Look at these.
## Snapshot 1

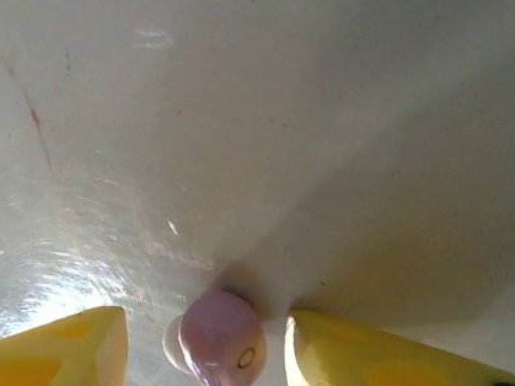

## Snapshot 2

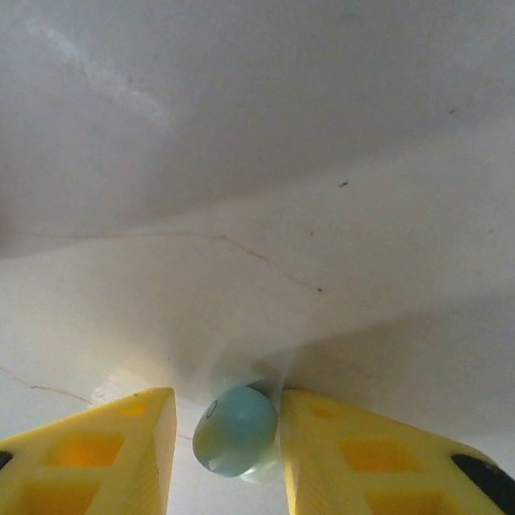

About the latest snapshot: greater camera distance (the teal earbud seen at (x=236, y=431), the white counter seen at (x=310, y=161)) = teal earbud
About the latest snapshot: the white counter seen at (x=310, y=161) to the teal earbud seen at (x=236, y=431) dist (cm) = 5.4
